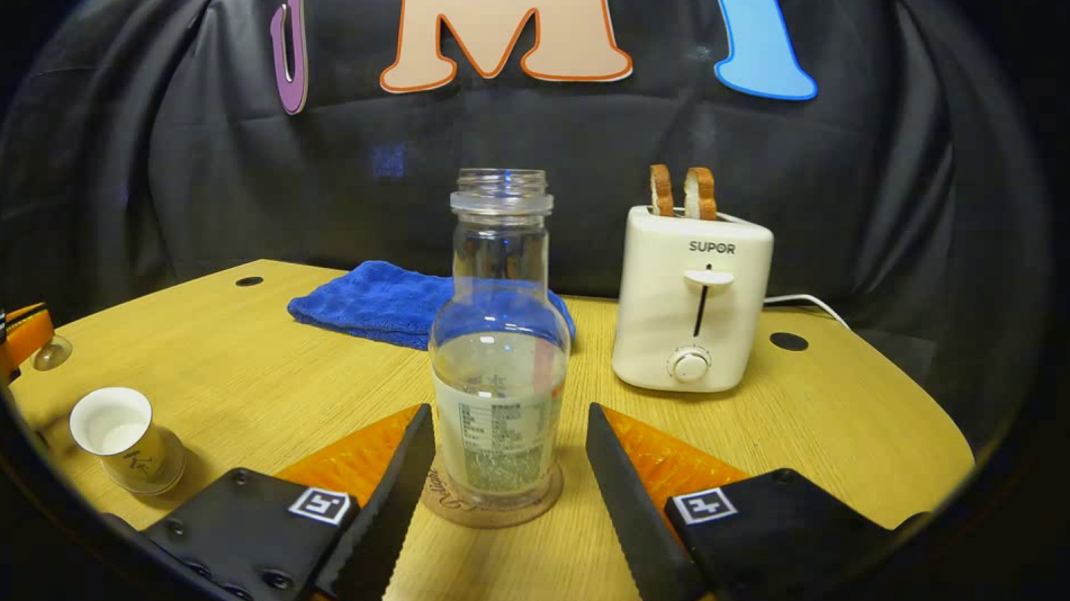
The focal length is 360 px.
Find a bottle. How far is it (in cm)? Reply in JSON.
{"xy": [498, 373], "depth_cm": 12.9}
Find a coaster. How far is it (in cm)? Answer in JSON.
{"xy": [476, 516], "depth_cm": 15.7}
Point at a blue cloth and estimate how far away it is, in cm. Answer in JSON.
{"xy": [383, 305], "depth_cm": 43.3}
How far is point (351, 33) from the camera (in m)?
0.477
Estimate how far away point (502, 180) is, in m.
0.120
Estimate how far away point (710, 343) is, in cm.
25.9
